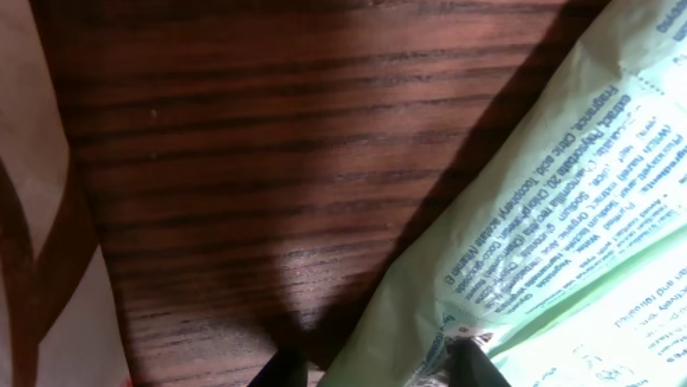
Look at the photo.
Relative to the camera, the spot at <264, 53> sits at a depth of 0.073 metres.
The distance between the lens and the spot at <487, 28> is 0.077 metres.
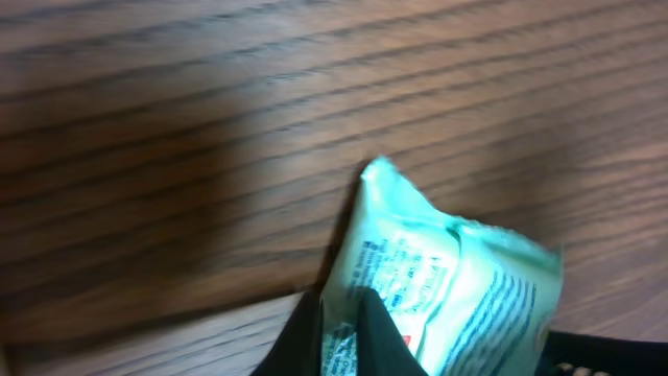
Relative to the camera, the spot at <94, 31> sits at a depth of 0.074 metres.
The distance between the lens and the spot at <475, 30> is 0.111 metres.
